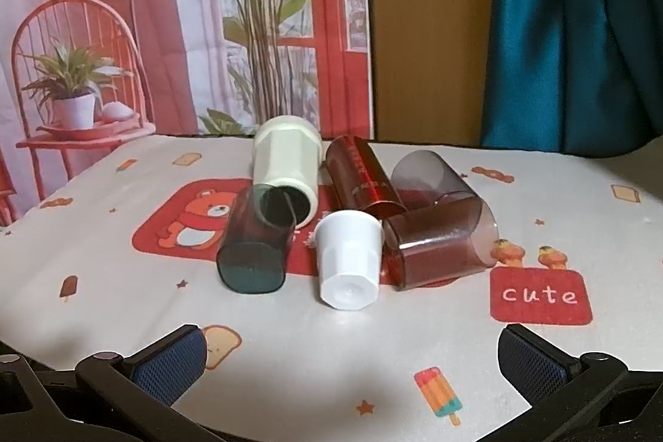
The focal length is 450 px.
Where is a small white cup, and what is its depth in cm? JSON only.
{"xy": [348, 239], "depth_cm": 37.3}
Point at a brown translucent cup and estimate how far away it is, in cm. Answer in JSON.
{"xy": [441, 242], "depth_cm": 37.3}
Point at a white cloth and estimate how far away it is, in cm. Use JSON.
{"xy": [308, 370], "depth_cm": 32.5}
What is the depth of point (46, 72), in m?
0.85
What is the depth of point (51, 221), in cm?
52.5
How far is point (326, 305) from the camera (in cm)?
38.4
